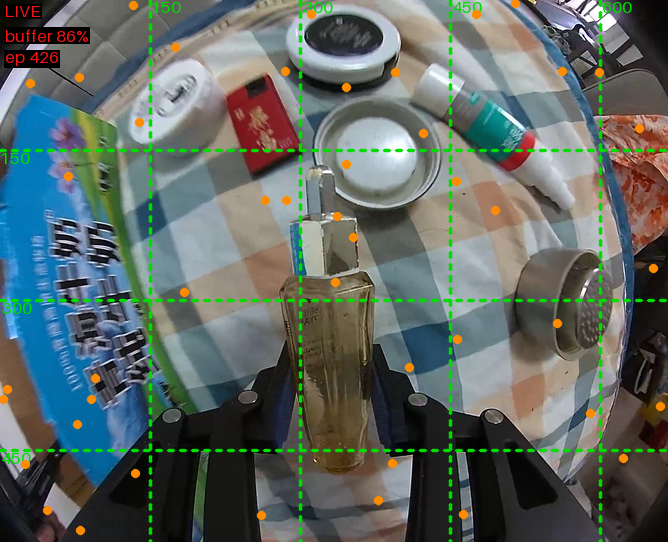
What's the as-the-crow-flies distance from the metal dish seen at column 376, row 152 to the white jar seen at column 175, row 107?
10.9 centimeters
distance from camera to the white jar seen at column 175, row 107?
9.1 centimeters
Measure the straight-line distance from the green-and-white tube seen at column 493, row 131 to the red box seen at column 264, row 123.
12.6 centimeters
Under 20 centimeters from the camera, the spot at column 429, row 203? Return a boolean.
true
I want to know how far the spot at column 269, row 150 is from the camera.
11.5 centimeters
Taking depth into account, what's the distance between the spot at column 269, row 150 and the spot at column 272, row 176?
1.4 centimeters
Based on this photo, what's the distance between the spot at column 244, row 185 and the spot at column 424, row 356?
13.0 centimeters
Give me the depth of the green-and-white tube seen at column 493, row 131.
10.3 centimeters
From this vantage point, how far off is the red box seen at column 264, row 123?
11.3 centimeters
